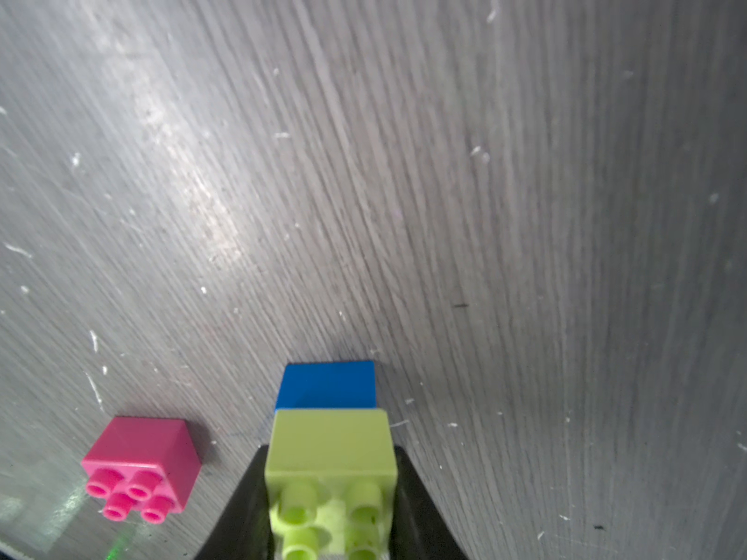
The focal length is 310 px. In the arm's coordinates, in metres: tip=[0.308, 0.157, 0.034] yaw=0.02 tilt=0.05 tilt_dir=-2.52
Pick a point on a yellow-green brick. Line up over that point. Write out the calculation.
Yellow-green brick: pixel (329, 437)
Spot straight below the gripper: (341, 461)
Error right in the picture ≈ -0.003 m
Error up in the picture ≈ 0.015 m
Picture right, in the arm's axes = (cos(yaw), sin(yaw)) = (cos(0.02), sin(0.02)) = (1.000, 0.020)
Picture up, in the arm's axes = (-sin(yaw), cos(yaw)) = (-0.020, 1.000)
Move = error right × picture right + error up × picture up = -0.003 × (1.000, 0.020) + 0.015 × (-0.020, 1.000) = (-0.003, 0.015) m
New position = tip + move = (0.308, 0.157) + (-0.003, 0.015) = (0.305, 0.172) m
Distance to move = √((-0.003)² + 0.015²) = 0.015 m
Lined up to begin with (within 0.02 m)? 0.015 < 0.02, so yes
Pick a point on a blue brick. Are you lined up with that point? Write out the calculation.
Blue brick: pixel (327, 386)
Spot straight below the gripper: (341, 461)
Error right in the picture ≈ -0.005 m
Error up in the picture ≈ 0.012 m
Picture right, in the arm's axes = (cos(yaw), sin(yaw)) = (cos(0.02), sin(0.02)) = (1.000, 0.020)
Picture up, in the arm's axes = (-sin(yaw), cos(yaw)) = (-0.020, 1.000)
Move = error right × picture right + error up × picture up = -0.005 × (1.000, 0.020) + 0.012 × (-0.020, 1.000) = (-0.005, 0.012) m
New position = tip + move = (0.308, 0.157) + (-0.005, 0.012) = (0.303, 0.169) m
Distance to move = √((-0.005)² + 0.012²) = 0.013 m
Lined up (within 0.02 m)? 0.013 < 0.02, so yes
